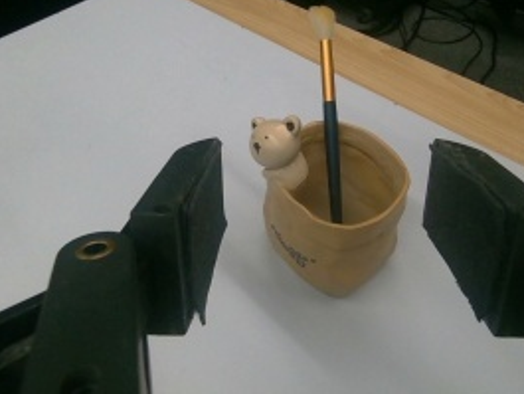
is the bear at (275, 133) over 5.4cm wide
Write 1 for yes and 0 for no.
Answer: 0
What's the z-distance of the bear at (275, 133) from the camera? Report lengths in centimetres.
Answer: 21.7cm
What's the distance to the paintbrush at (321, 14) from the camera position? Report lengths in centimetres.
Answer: 24.4cm
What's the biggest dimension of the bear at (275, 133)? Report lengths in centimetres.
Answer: 3.6cm
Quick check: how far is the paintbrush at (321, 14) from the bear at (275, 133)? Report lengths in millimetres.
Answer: 79mm
